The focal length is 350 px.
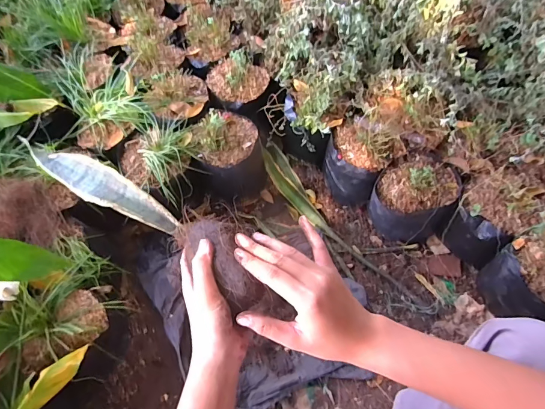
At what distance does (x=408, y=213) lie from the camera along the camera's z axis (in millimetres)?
693

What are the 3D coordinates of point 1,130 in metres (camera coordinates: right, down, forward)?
(-0.560, -0.152, 0.731)

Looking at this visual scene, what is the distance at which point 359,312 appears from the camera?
335 millimetres

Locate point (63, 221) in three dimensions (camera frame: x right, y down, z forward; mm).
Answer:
(-410, 34, 696)

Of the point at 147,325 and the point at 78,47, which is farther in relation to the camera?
the point at 78,47

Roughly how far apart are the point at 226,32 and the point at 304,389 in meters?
0.85

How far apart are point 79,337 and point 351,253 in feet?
1.82

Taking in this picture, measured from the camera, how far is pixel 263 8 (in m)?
0.90

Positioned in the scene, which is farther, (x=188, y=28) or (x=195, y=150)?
(x=188, y=28)

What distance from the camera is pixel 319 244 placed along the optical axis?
0.35 m

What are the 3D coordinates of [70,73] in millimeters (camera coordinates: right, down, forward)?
(-462, -298, 806)

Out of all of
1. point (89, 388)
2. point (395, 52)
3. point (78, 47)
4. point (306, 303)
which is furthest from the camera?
point (78, 47)

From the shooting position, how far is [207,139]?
73.8 centimetres

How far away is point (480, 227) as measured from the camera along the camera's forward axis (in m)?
0.66

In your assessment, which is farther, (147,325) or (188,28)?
(188,28)

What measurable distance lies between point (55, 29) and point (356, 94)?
74.7 centimetres

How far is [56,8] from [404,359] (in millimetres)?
1095

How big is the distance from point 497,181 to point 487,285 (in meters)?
0.20

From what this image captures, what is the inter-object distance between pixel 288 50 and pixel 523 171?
0.54 meters

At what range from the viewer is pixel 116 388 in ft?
2.32

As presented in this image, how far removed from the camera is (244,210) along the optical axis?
2.902ft

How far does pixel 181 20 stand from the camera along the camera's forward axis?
3.257ft

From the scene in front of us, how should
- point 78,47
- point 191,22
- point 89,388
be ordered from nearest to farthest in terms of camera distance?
point 89,388
point 78,47
point 191,22
